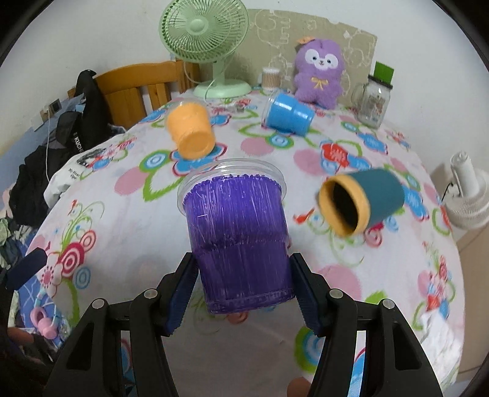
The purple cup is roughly 0.056 metres across.
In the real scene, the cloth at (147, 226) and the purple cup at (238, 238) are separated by 0.144 metres, point to point.
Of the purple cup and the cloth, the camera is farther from the cloth.
